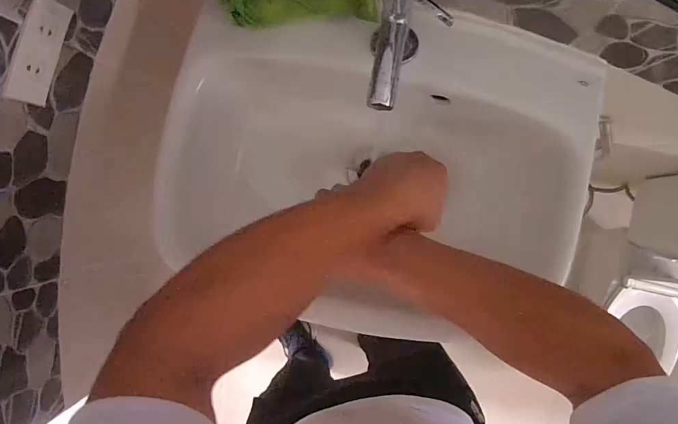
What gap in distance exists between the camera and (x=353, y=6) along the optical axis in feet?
1.392

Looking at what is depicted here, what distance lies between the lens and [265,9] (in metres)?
0.433

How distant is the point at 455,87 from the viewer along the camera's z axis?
17.86 inches

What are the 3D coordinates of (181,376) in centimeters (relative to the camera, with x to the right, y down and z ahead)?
(-10.7, 10.4, 24.8)

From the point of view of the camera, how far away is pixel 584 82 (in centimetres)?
40.6

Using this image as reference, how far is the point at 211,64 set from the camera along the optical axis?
0.459 metres

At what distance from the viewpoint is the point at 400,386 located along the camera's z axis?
2.117 feet

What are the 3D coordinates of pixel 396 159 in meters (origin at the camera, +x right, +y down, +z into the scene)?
(0.055, -0.051, 0.400)

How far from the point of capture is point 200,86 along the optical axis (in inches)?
18.07

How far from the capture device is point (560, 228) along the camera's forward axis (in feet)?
1.398

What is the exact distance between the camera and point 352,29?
1.474 feet

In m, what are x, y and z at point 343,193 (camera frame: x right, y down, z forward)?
(0.004, -0.016, 0.362)
